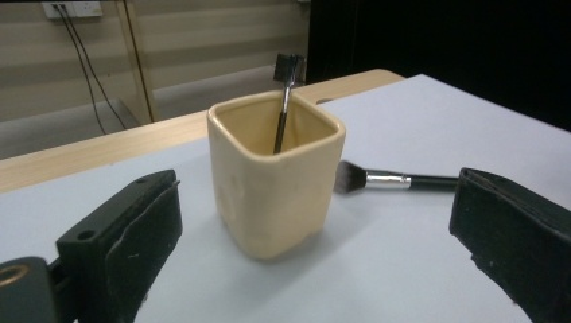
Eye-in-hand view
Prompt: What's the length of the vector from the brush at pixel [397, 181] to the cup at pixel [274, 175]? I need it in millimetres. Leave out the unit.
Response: 187

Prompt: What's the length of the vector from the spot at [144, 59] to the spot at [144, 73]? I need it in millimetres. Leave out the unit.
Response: 60

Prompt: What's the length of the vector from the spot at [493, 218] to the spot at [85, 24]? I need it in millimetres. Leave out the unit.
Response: 1408

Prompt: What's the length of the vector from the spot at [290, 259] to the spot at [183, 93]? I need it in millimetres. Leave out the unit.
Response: 1514

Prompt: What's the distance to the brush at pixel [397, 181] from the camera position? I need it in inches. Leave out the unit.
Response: 12.4

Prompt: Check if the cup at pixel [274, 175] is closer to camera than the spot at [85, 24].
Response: Yes

